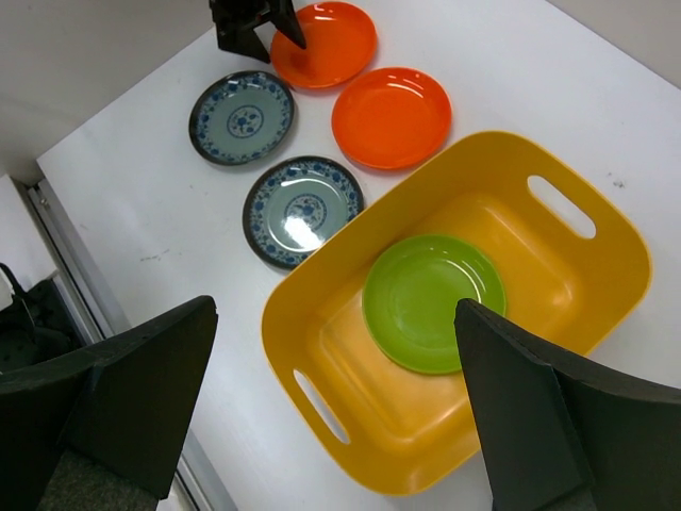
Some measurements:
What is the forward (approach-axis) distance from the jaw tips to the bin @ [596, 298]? Approximately 14.3 centimetres.
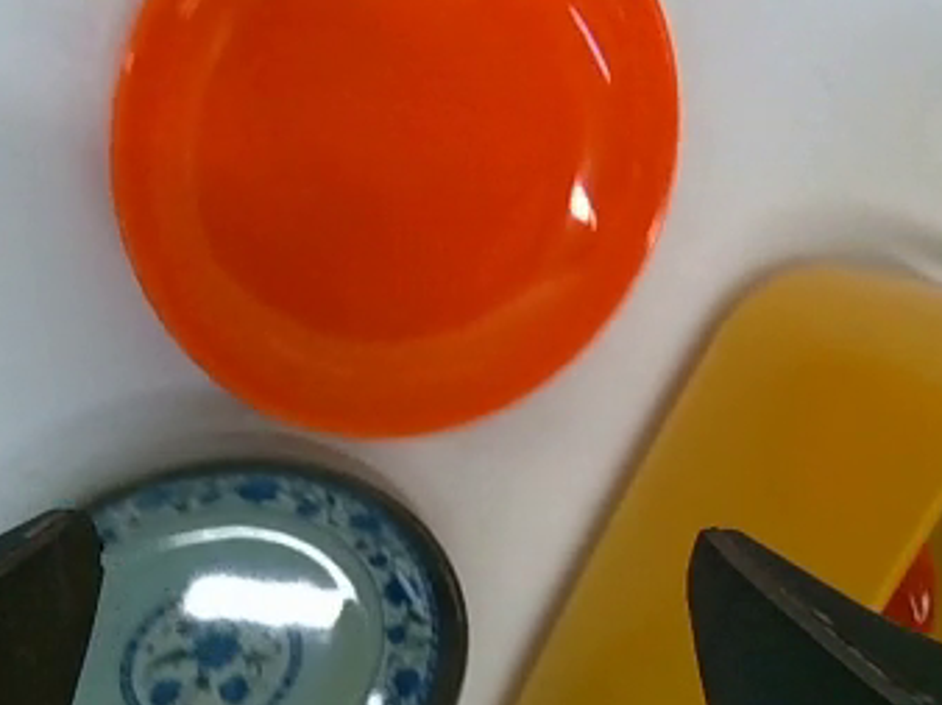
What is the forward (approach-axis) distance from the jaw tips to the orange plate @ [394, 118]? Approximately 15.4 centimetres.
